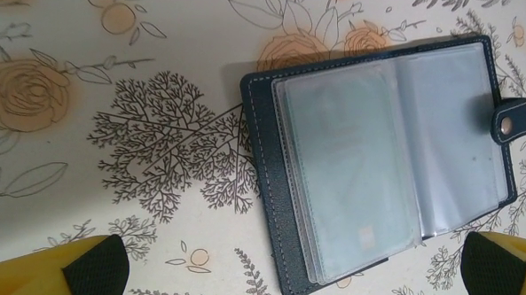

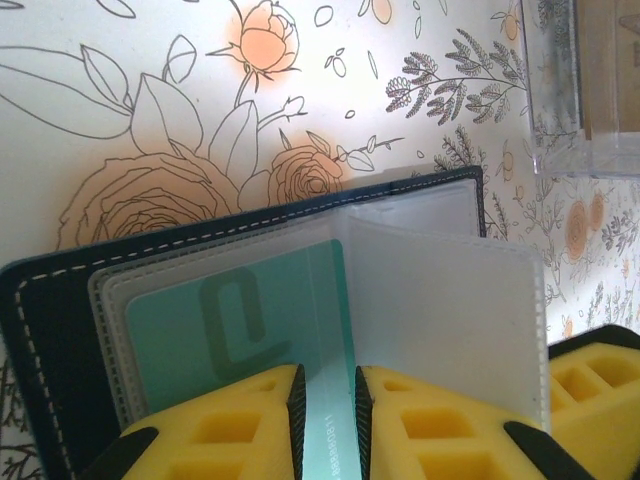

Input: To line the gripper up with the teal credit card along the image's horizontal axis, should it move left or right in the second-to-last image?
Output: right
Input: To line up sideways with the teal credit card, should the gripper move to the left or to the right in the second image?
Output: left
